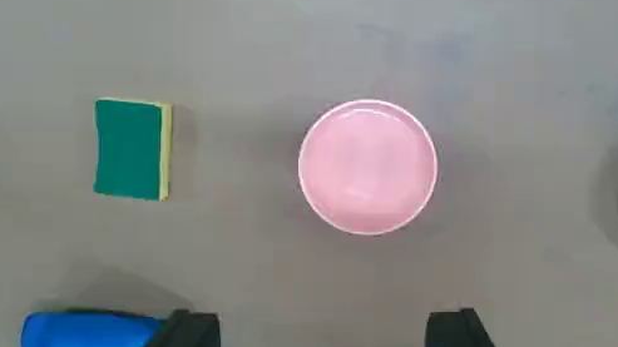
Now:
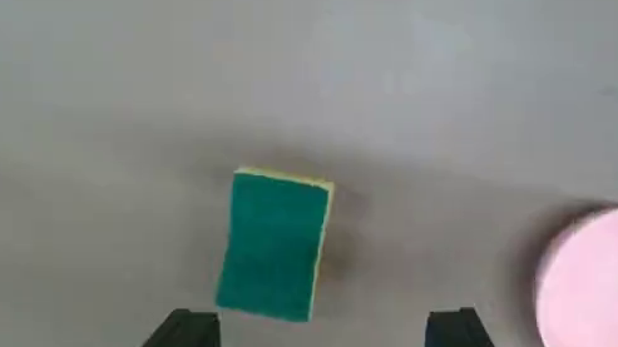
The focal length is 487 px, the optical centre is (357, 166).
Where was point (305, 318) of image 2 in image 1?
[157, 198]
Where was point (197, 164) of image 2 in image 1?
[76, 98]
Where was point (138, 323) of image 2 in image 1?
[52, 213]
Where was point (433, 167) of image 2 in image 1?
[238, 87]
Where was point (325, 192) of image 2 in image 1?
[158, 109]
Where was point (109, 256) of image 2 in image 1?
[25, 167]
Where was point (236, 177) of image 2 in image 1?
[97, 102]
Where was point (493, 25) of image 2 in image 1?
out of view
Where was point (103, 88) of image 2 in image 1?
[3, 48]
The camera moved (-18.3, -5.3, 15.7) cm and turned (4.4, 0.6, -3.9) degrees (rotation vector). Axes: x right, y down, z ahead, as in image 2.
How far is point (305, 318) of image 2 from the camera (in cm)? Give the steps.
Match in image 1: (157, 198)
Lens distortion: small
With the camera's turn undone = (157, 198) rotated by (-4.4, -0.6, 3.9) degrees = (147, 222)
Disparity in x = 147 - 305 = -158 px
Pixels from centre = 147 - 357 = -210 px
Depth = (focal length * move right - pixels from centre * move ahead) / disparity = (487 * (-18.3) - (-210) * 15.7) / (-158) = (-8912.1 - (-3297)) / (-158) = -5615.1 / (-158) = 35.5 cm
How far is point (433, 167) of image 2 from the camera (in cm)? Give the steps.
Match in image 1: (238, 87)
Lens distortion: small
With the camera's turn undone = (238, 87) rotated by (-4.4, -0.6, 3.9) degrees = (238, 117)
Disparity in x = 238 - 433 = -195 px
Pixels from centre = 238 - 357 = -119 px
Depth = (focal length * move right - pixels from centre * move ahead) / disparity = (487 * (-18.3) - (-119) * 15.7) / (-195) = (-8912.1 - (-1868.3)) / (-195) = -7043.8 / (-195) = 36.1 cm
